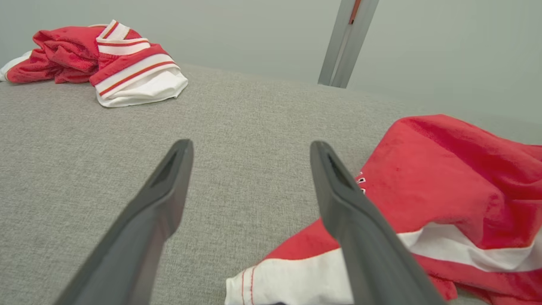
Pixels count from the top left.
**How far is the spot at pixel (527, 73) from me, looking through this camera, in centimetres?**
76.2 cm.

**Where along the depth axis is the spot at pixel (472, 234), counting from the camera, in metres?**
Looks like 0.207 m.

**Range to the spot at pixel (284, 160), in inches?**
Depth: 11.1 in.

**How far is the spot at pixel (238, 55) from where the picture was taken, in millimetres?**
738 mm from the camera.

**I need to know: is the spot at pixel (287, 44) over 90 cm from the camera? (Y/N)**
N.

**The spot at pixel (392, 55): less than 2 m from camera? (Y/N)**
Y.

